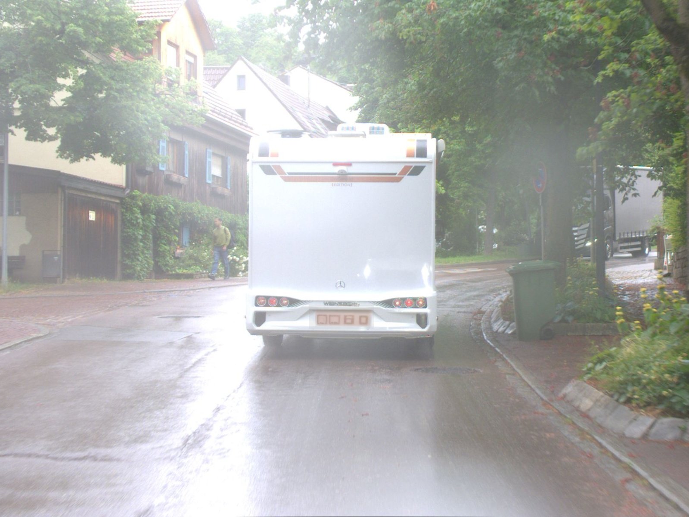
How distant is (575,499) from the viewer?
8477 mm

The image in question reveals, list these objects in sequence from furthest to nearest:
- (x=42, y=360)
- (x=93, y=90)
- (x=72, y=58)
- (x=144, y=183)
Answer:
1. (x=144, y=183)
2. (x=93, y=90)
3. (x=72, y=58)
4. (x=42, y=360)

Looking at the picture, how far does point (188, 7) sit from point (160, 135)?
10.5 metres

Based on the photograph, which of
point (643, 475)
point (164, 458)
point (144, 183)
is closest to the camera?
point (643, 475)

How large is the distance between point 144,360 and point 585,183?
13.3 m

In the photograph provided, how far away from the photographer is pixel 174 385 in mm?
14222

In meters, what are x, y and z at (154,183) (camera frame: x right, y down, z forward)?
(-5.67, -2.22, 44.02)

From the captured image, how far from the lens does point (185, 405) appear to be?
12.8 metres

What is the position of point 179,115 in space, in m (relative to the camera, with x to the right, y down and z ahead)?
(-4.36, -3.75, 38.95)

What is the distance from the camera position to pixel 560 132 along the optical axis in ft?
74.7

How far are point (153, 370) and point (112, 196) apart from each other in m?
26.0

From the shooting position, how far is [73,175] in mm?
38366

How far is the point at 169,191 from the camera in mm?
44340

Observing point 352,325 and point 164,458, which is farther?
point 352,325

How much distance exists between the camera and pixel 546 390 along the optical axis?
14348 mm

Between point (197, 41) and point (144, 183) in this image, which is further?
point (197, 41)

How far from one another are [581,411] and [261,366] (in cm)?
513

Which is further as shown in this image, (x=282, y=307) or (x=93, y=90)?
(x=93, y=90)

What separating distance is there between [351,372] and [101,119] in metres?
22.4

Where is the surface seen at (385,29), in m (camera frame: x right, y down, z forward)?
(0.62, -3.48, 22.61)

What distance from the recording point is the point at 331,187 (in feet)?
55.5

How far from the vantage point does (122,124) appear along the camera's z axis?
1524 inches

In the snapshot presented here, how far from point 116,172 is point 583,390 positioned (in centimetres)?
3126
